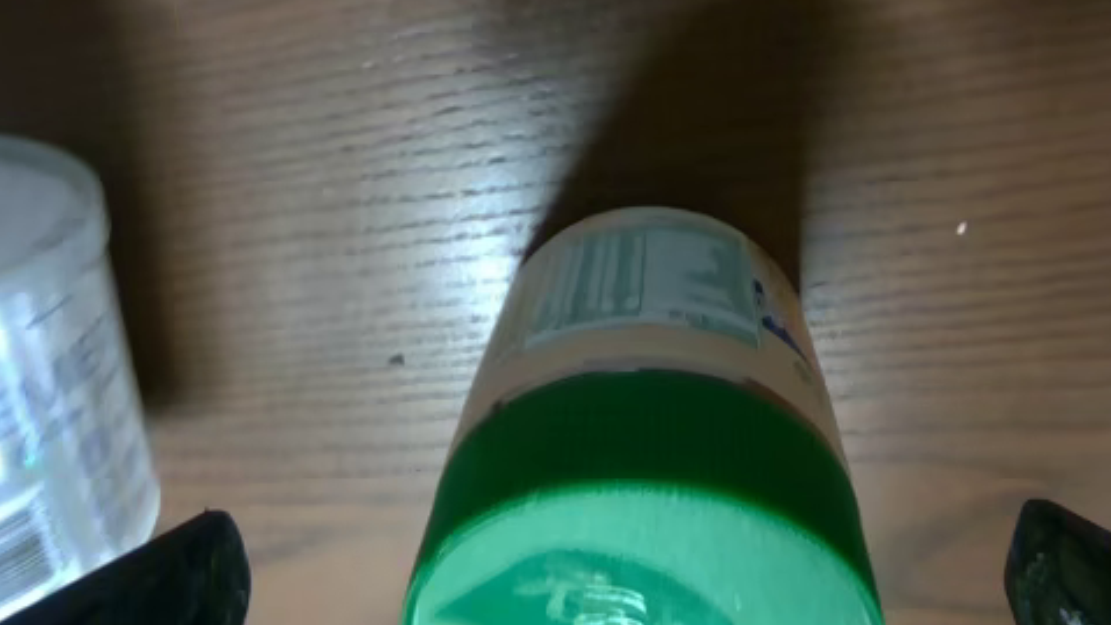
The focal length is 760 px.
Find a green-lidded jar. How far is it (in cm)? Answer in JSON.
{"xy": [644, 584], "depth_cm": 9.5}
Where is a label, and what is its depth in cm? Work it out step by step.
Pixel: (649, 291)
Endpoints: (498, 322), (807, 335)
Size in the image = √((807 − 498)² + (335 − 322)²) = 309 px
Real size ≈ 5.5 cm
Depth = focal length × real size / size in the image = 760 × 5.5 / 309 = 13.5 cm
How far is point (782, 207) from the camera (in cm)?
15.7
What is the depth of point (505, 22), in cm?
14.2
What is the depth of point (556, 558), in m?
0.09
